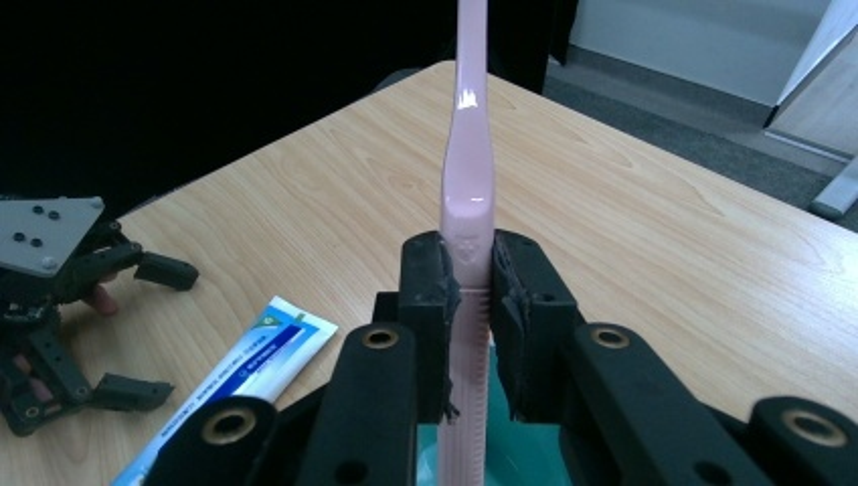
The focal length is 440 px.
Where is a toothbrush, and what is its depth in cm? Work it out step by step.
Location: (466, 349)
Edge pixels: (443, 242), (491, 243)
Size in pixels = sqrt((491 - 443)^2 + (243 - 242)^2) = 48 px
Actual size ≈ 1.0 cm
Distance from the camera = focal length * actual size / size in pixels = 440 * 1.0 / 48 = 9.2 cm
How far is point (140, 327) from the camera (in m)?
0.331
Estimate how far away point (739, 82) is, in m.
1.284
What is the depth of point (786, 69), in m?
1.193
